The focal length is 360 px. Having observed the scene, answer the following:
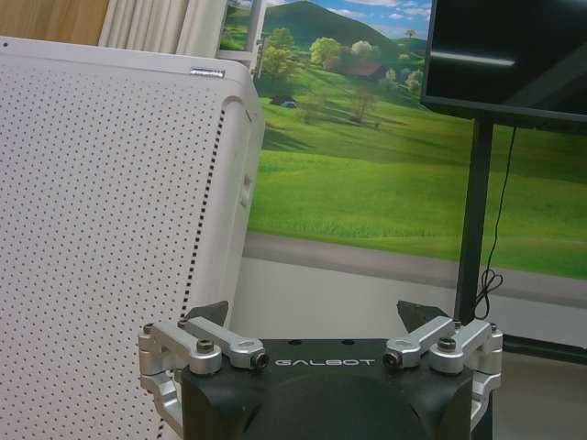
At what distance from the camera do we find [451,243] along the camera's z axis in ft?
3.69

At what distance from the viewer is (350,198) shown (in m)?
1.18

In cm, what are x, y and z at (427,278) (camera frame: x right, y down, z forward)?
(41.3, 16.7, 111.9)

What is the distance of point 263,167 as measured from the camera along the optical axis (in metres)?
1.21

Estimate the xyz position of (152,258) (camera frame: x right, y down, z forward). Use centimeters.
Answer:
(-26.2, 6.4, 66.4)

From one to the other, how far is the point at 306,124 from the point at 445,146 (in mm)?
459

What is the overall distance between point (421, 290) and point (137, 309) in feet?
2.70

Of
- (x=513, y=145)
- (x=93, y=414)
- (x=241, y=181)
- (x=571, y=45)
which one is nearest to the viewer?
(x=93, y=414)

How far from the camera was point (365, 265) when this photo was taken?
1.14 meters

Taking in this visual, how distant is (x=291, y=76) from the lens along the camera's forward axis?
1.25m

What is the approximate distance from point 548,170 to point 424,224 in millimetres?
422

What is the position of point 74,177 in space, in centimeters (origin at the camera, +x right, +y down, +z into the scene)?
(-42.8, -9.2, 69.9)

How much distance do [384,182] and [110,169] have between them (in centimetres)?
80.4

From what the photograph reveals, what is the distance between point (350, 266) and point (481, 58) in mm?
678

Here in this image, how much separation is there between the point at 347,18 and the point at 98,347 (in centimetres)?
125.2

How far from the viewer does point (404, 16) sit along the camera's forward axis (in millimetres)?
1245

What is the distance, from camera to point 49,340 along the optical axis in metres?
0.66

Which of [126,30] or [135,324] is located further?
[126,30]

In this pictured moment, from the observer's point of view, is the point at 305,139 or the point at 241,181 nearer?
the point at 241,181

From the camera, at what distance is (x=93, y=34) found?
1.13m

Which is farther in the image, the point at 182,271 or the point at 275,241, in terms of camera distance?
the point at 275,241

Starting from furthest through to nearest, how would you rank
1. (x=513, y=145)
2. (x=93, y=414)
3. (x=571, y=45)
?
(x=513, y=145) → (x=571, y=45) → (x=93, y=414)

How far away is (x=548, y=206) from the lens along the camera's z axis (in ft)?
3.65
